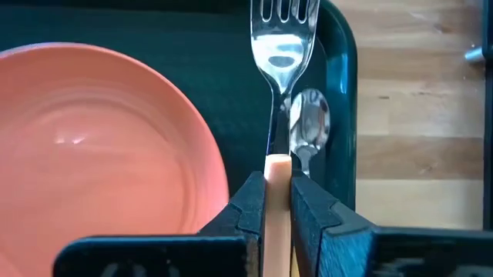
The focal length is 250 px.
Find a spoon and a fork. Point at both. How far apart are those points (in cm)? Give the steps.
Spoon: pixel (310, 115), depth: about 22.9 cm
Fork: pixel (274, 55), depth: about 10.8 cm
Offset across the image: about 4.7 cm
Depth offset = 22.9 - 10.8 = 12.1 cm
Straight-line distance = sqrt(offset across the image^2 + depth offset^2) = sqrt(4.7^2 + 12.1^2) = 13.0 cm
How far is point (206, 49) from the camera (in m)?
0.23
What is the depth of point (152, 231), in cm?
23.0
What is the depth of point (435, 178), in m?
0.26
